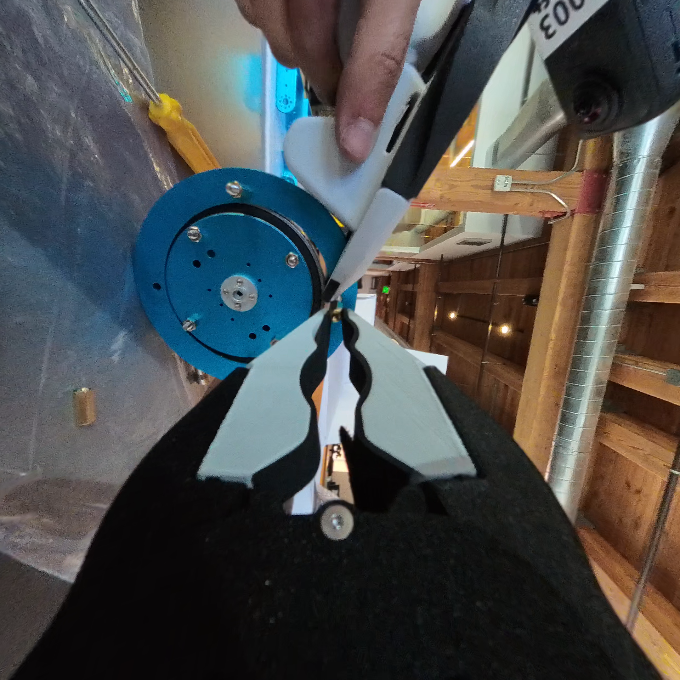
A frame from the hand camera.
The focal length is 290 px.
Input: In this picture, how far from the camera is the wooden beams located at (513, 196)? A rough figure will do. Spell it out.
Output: two thousand four hundred fifty-eight millimetres
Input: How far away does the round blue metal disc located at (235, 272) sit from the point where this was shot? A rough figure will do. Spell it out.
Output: one hundred forty-eight millimetres
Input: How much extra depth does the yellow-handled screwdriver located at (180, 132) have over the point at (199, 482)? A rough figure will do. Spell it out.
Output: one hundred four millimetres
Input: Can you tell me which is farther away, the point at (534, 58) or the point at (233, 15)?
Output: the point at (534, 58)
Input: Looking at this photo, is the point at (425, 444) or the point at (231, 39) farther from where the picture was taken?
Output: the point at (231, 39)
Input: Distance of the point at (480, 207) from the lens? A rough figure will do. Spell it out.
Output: two thousand five hundred seventy-one millimetres
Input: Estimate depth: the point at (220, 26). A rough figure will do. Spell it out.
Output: two hundred twenty-five millimetres
